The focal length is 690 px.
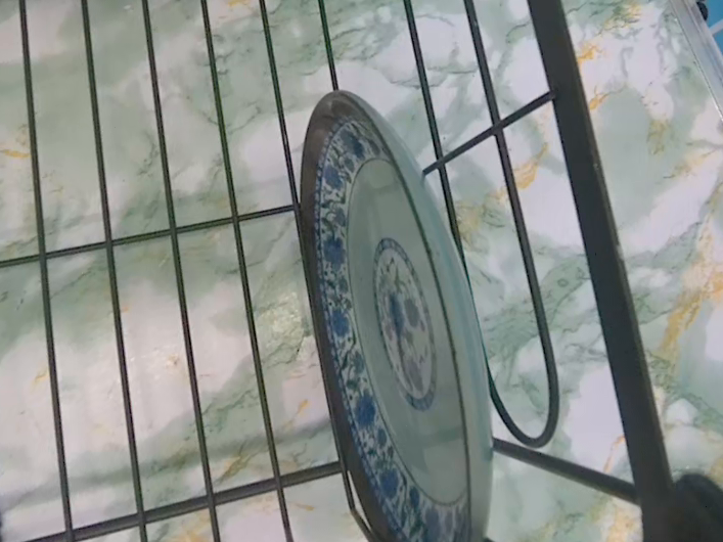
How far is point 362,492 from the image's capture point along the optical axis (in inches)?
11.21

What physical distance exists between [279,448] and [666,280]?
0.201 metres

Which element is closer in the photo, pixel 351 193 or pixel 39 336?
pixel 351 193

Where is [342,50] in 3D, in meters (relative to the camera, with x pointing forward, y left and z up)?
(0.327, 0.009, 0.102)

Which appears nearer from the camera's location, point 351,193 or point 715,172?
point 351,193

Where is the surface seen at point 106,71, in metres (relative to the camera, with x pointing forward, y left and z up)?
(0.300, 0.118, 0.087)

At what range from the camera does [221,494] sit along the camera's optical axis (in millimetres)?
300

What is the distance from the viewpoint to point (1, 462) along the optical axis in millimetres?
284

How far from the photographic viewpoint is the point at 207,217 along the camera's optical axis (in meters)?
0.307

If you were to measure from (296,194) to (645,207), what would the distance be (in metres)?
0.177

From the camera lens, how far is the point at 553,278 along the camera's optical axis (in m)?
0.344

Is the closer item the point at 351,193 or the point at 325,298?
the point at 351,193

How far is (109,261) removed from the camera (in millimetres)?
296

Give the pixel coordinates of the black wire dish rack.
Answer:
(547,34)

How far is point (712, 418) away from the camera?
356 mm

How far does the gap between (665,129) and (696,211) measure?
0.041 m

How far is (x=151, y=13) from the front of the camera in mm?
306

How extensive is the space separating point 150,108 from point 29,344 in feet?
0.351

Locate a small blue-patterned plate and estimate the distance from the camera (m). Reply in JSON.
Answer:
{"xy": [400, 344], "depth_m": 0.221}
